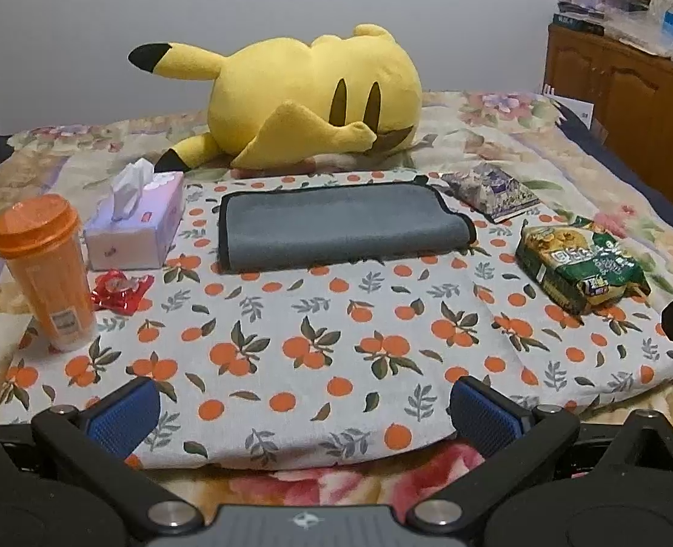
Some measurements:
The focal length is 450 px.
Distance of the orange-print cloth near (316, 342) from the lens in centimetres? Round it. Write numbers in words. forty-one centimetres
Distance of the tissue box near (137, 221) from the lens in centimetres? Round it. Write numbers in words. forty-seven centimetres
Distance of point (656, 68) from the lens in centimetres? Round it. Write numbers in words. one hundred seventeen centimetres
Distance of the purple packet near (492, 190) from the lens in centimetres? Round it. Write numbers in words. sixty-three centimetres
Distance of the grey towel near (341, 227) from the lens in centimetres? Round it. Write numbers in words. fifty-five centimetres
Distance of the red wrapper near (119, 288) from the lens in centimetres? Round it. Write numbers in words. forty-four centimetres
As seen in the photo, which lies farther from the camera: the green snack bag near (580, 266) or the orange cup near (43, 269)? the green snack bag
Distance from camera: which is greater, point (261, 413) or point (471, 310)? point (471, 310)
